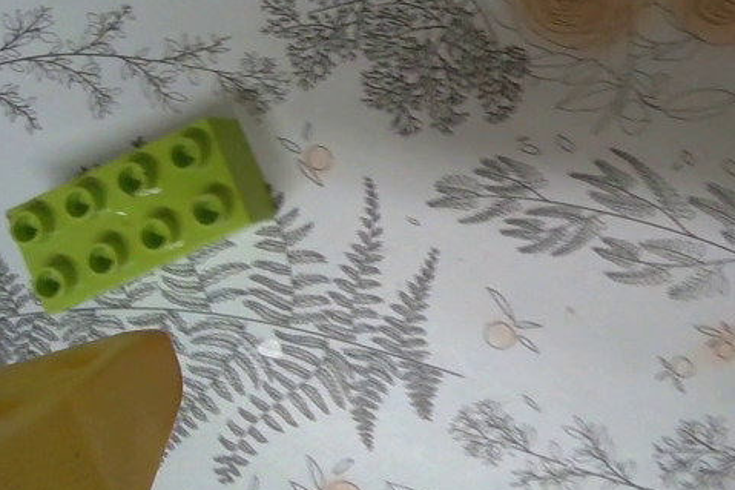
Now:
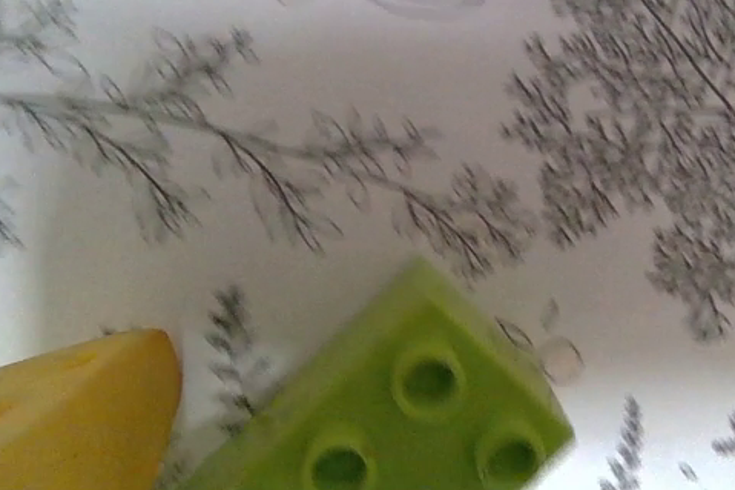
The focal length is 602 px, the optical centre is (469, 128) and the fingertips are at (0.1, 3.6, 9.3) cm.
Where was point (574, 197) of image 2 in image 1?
[309, 60]
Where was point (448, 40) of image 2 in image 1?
out of view
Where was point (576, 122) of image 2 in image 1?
[302, 18]
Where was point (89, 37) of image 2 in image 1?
[59, 22]
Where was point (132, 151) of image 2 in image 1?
[84, 74]
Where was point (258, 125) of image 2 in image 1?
[139, 50]
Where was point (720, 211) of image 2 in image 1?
[400, 54]
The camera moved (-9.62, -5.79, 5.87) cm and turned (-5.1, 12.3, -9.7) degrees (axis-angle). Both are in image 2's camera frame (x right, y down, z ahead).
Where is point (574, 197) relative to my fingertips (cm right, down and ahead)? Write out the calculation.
Match in image 1: (309, 60)
Lens distortion: small
Corrected for the turn = (309, 60) rotated by (5.1, -12.3, 9.7) degrees = (177, -44)
Parallax in x = 177 - 574 = -397 px
Pixels from centre = 177 - 469 = -292 px
Depth = (focal length · move right - pixels from centre · move ahead) / parallax = (602 · (-9.62) - (-292) · 5.87) / (-397) = (-5791.24 - (-1714.04)) / (-397) = -4077.2 / (-397) = 10.3 cm
Right of the camera = (x - centre x) · depth / focal length = (574 - 469) · 10.3 / 602 = 1.8 cm
Down from the camera = (y - centre y) · depth / focal length = (197 - 128) · 10.3 / 602 = 1.2 cm
Offset = (right, down, depth) - fingertips = (1.8, 1.2, 10.3) - (0.1, 3.6, 9.3) = (1.7, -2.4, 1.0) cm
If I closed now, would that point be between the fingertips? no
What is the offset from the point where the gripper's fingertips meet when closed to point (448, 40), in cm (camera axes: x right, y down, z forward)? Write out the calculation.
Match in image 1: out of view, so can't triangulate
Estimated depth ≈ 9.7 cm
Right of the camera = (x - centre x) · depth / focal length = (448 - 469) · 9.7 / 602 = -0.3 cm
Down from the camera = (y - centre y) · depth / focal length = (40 - 128) · 9.7 / 602 = -1.4 cm
Offset = (right, down, depth) - fingertips = (-0.3, -1.4, 9.7) - (0.1, 3.6, 9.3) = (-0.4, -5.0, 0.4) cm
If I closed now, would that point be between the fingertips? no
